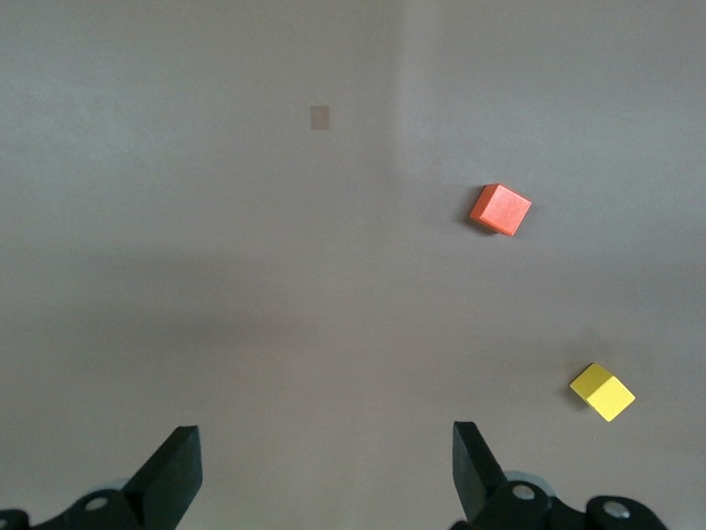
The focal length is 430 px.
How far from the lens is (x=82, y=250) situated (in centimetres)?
56.4

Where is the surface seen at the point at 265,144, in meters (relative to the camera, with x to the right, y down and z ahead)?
(-0.117, -0.161, 0.548)

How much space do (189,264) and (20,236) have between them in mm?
223

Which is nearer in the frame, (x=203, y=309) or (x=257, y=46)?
(x=257, y=46)

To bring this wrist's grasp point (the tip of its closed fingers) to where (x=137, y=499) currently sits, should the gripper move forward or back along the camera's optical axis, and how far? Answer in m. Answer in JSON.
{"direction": "back", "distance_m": 0.052}

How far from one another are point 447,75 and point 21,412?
2.437 ft

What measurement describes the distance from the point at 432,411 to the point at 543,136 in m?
0.407

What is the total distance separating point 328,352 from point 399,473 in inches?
8.52

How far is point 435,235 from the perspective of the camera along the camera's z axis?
57.4 centimetres

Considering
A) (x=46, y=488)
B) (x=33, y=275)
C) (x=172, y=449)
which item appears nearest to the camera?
(x=172, y=449)

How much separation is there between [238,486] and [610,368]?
571 millimetres

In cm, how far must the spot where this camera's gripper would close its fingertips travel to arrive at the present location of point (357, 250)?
42.0

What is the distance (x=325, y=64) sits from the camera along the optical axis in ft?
1.750

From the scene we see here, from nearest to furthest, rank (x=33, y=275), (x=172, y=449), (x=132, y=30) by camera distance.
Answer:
(x=172, y=449) < (x=132, y=30) < (x=33, y=275)

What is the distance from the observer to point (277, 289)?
58.0cm

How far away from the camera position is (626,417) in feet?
2.060

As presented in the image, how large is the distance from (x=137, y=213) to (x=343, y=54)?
335mm

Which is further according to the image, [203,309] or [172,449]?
[203,309]

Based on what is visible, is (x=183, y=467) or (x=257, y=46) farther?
(x=257, y=46)

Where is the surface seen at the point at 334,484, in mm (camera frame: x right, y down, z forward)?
(-32, 319, 633)

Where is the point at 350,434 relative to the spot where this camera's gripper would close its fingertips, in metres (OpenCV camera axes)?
(0.001, 0.177, 0.456)

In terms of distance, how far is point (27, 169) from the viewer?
54.5 centimetres

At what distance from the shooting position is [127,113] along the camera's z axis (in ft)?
1.760

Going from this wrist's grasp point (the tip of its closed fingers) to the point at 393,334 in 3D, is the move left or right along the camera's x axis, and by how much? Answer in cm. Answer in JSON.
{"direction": "right", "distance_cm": 6.1}

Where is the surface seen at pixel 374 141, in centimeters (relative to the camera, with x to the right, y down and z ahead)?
(2.3, -16.5, 55.1)

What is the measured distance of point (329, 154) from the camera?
1.811 feet

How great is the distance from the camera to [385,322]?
0.593 m
